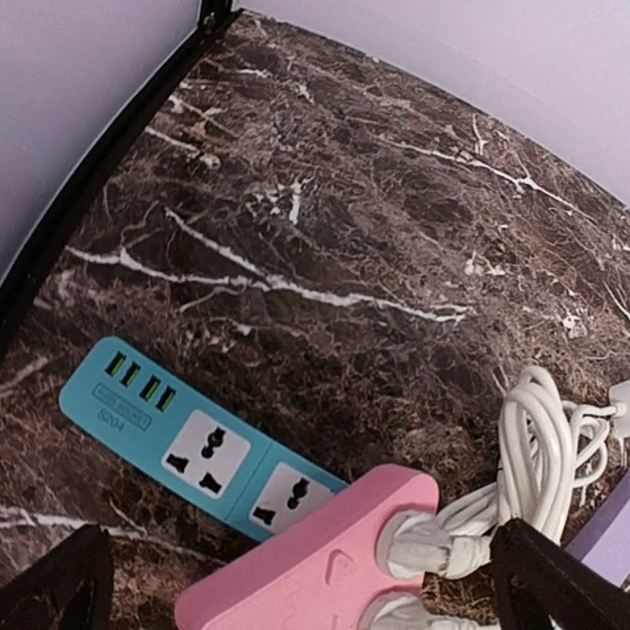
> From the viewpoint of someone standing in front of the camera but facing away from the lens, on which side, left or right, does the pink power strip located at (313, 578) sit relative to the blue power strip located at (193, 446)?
right
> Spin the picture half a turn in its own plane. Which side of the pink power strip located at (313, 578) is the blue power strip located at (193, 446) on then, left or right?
right
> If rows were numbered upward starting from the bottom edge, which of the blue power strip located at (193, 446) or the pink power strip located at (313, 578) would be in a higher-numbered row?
the blue power strip
